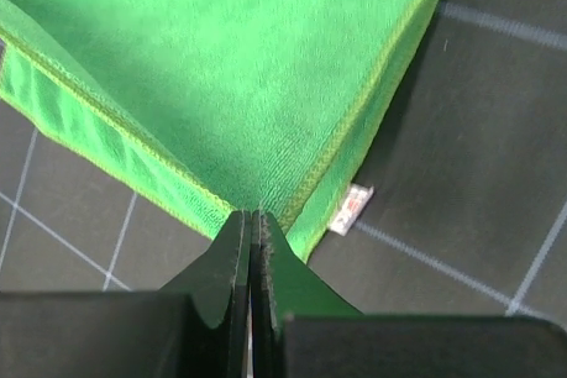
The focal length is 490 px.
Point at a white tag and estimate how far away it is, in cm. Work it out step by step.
Location: (358, 194)
Edges: (338, 232), (362, 186)
Apparent span = sqrt((362 - 338)^2 + (232 - 186)^2) = 52 px
Real span: about 2.6 cm
Depth = focal length * real span / apparent span = 490 * 2.6 / 52 = 24.5 cm
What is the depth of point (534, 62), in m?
0.203
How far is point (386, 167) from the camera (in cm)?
23.3
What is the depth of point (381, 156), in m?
0.234
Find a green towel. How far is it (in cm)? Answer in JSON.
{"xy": [210, 30], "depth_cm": 25.3}
